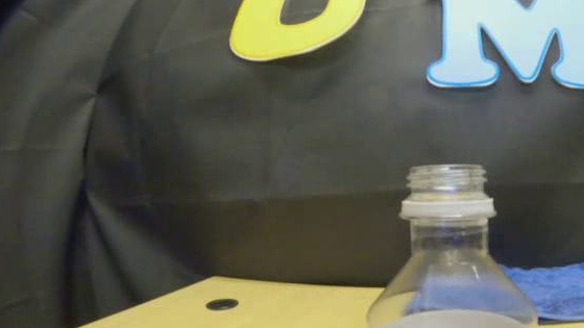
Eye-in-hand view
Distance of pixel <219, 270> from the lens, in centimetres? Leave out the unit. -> 69.2
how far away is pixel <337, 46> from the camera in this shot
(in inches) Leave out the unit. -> 23.4
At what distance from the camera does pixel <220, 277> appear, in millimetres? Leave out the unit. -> 724
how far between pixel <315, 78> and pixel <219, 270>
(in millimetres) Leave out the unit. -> 479
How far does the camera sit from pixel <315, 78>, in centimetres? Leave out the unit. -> 60.4
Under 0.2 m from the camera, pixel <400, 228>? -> no
